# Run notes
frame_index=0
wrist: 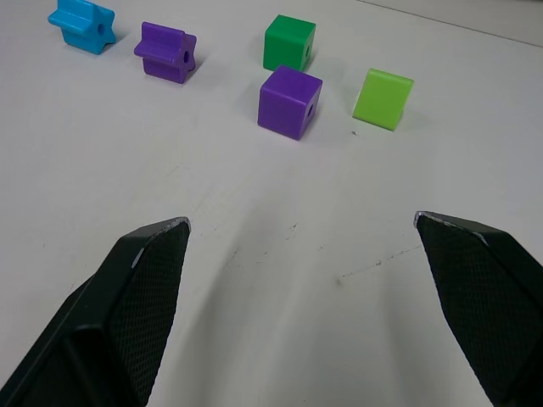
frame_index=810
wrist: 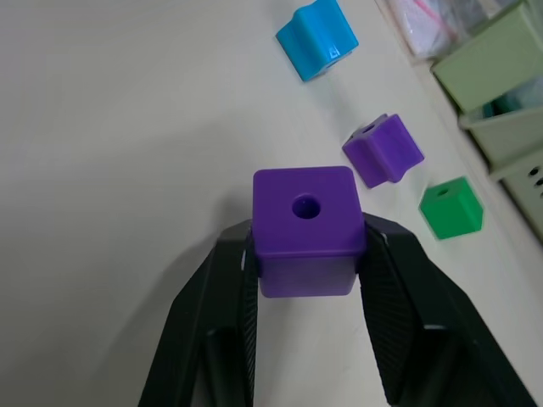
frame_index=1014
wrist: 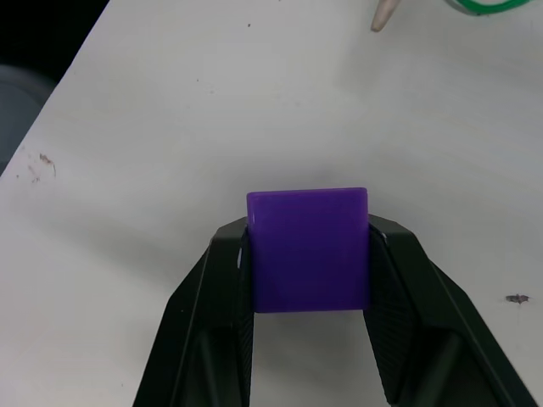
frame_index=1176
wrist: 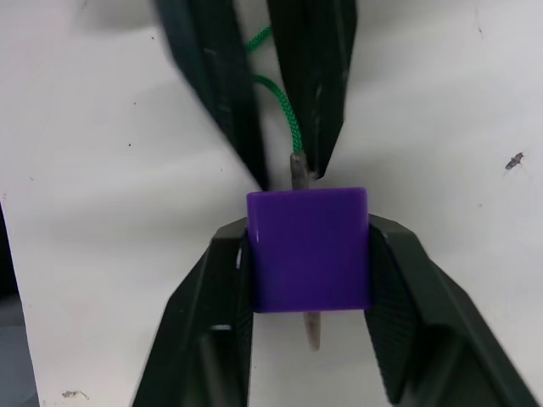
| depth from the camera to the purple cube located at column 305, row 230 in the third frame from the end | 8.6 cm. |
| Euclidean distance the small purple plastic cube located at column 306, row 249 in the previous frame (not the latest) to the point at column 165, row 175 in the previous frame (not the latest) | 5.4 cm. |
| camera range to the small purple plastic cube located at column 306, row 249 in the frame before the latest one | 7.8 cm. |
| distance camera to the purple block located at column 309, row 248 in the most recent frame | 7.7 cm. |
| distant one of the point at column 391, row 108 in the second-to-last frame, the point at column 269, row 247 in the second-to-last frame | The point at column 391, row 108 in the second-to-last frame. |
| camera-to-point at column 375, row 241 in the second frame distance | 7.8 cm. |
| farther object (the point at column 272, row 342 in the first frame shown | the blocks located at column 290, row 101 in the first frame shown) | The blocks located at column 290, row 101 in the first frame shown. |
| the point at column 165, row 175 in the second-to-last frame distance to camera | 10.6 cm. |
